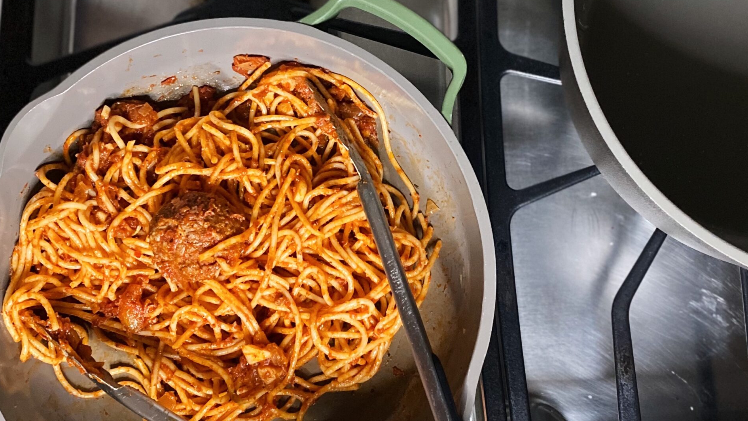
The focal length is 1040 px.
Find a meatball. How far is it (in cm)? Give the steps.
Pixel: (192, 236)
Edges: (163, 275), (220, 197)
Span in pixels = √((220 − 163)² + (275 − 197)²) = 97 px
True span ≈ 5.2 cm
Depth = focal length × true span / span in pixels = 1040 × 5.2 / 97 = 55.8 cm
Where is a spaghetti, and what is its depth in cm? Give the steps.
Pixel: (218, 249)
Edges: (8, 286), (431, 210)
Span in pixels = √((431 − 8)² + (286 − 210)²) = 430 px
True span ≈ 23.5 cm
Depth = focal length × true span / span in pixels = 1040 × 23.5 / 430 = 56.8 cm
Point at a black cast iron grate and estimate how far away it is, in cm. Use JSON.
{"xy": [243, 2], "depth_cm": 57.6}
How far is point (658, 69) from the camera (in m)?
0.56
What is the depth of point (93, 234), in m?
0.56
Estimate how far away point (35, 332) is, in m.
0.53
